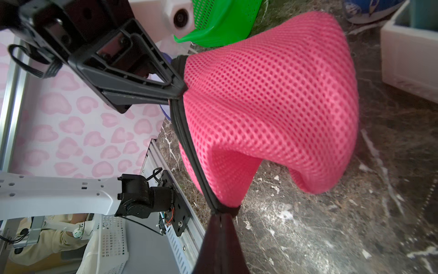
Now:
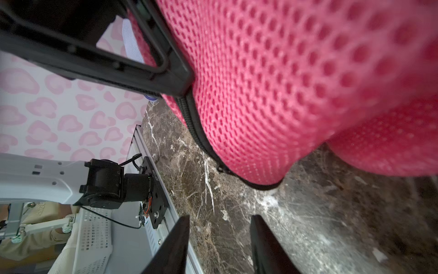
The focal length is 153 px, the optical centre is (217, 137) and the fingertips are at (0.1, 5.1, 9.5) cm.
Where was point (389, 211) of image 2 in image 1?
[371, 224]
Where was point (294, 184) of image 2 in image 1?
[305, 203]
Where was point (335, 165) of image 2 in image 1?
[335, 190]
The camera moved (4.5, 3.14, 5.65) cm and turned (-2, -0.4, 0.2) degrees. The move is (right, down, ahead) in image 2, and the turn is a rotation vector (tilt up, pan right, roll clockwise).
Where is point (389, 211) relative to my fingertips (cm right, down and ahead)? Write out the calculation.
In image 1: (371, 224)
Lens distortion: small
With the camera's turn undone = (371, 224) rotated by (2, 0.4, -0.2) degrees = (371, 217)
Disparity in x = 371 - 389 = -18 px
Pixels from centre = 371 - 217 = 154 px
Depth = (focal length * move right - pixels from centre * move ahead) / disparity = (153 * 4.5 - 154 * 5.65) / (-18) = (688.5 - 870.1) / (-18) = -181.6 / (-18) = 10.1 cm
Right of the camera ~ 11.4 cm
Down from the camera ~ 4.6 cm
Offset = (right, down, depth) - fingertips = (11.4, 4.6, 10.1) - (0.1, 5.1, 9.5) = (11.3, -0.5, 0.6) cm
Between the fingers? no
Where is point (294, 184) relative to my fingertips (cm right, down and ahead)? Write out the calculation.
In image 1: (305, 203)
Lens distortion: small, but non-square pixels can throw off triangulation
Depth ~ 15.6 cm
Right of the camera ~ 7.9 cm
Down from the camera ~ 4.5 cm
Offset = (right, down, depth) - fingertips = (7.9, 4.5, 15.6) - (0.1, 5.1, 9.5) = (7.8, -0.6, 6.1) cm
Between the fingers? no
